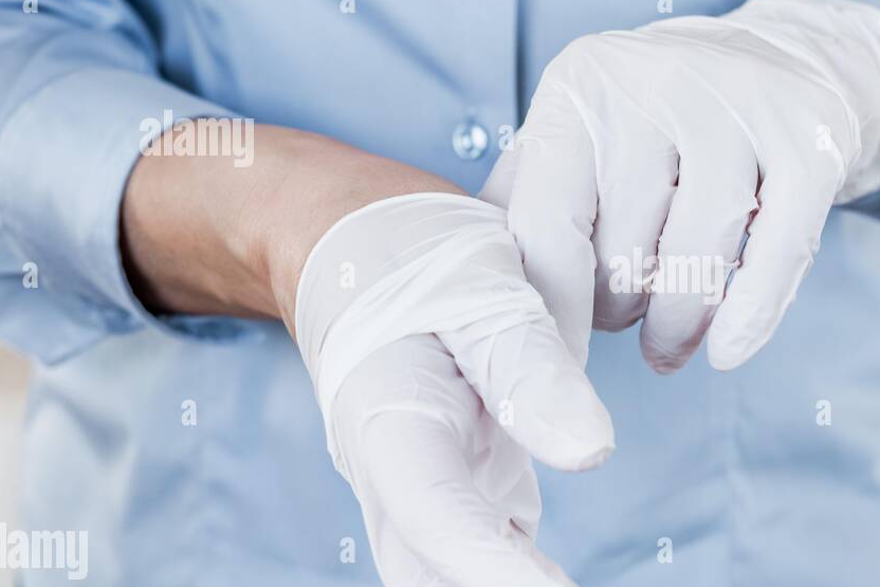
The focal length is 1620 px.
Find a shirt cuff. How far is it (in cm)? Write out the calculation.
Position in the image: (78, 214)
Opposite edges: (59, 360), (101, 68)
Apparent size = √((101 − 59)² + (360 − 68)²) = 295 px
Real size ≈ 11.1 cm
Depth = focal length × real size / apparent size = 1620 × 11.1 / 295 = 61.0 cm
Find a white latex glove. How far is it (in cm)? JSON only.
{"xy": [460, 441], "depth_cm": 50.4}
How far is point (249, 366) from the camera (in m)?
0.665
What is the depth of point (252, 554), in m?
0.664
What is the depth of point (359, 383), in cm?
50.1
